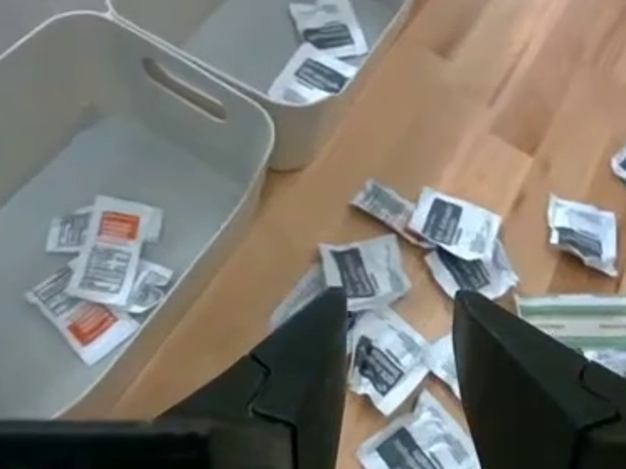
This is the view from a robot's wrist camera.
[INFO] end effector to the white sachet at column 416, row 458 axial: 13 centimeters.
[INFO] wrist image vertical delta from the gripper's centerline to the white sachet at column 416, row 458: 16 centimeters down.
[INFO] L/R offset from the fingertips to the white sachet at column 416, row 458: 2 centimeters to the right.
